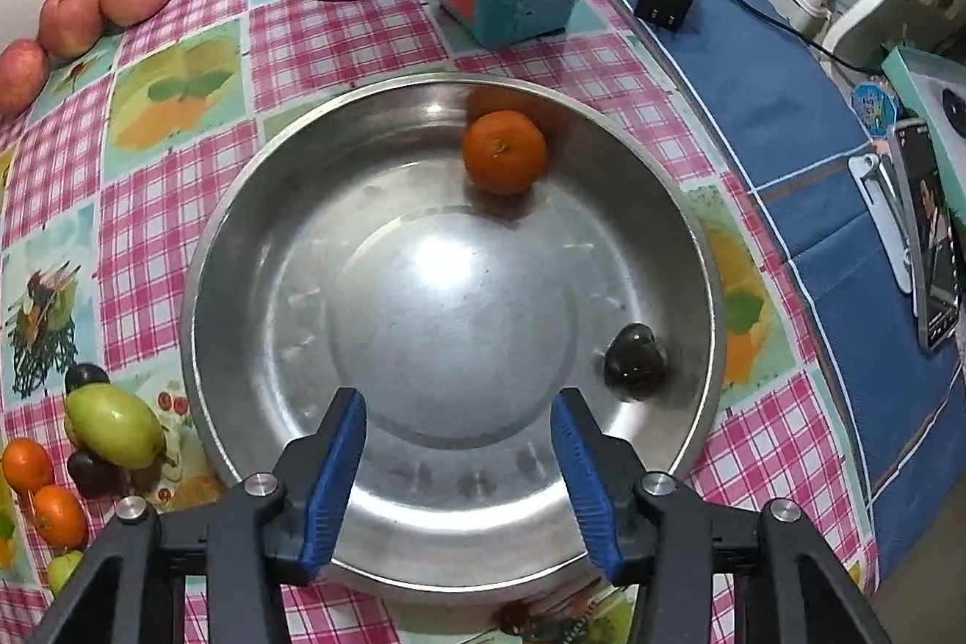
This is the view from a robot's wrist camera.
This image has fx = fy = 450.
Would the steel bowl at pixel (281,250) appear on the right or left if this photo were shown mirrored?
Right.
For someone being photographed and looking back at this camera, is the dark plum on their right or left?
Left.
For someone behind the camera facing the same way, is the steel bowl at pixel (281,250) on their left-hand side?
Yes.
